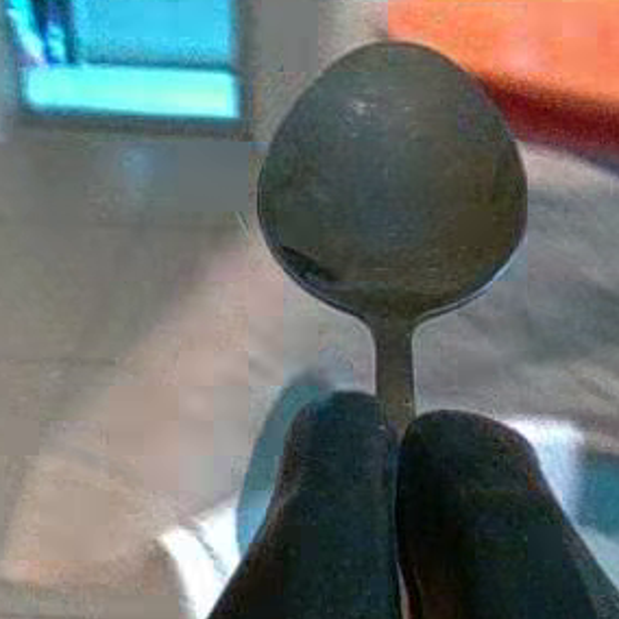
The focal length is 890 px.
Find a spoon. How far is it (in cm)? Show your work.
Pixel: (393, 179)
Edges: (308, 289), (515, 144)
Span in the image = √((515 − 308)² + (289 − 144)²) = 253 px
Real span ≈ 3.9 cm
Depth = focal length × real span ÷ span in the image = 890 × 3.9 ÷ 253 = 13.7 cm
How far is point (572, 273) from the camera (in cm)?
26.0
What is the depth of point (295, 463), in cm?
9.0
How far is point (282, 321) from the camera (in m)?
0.24
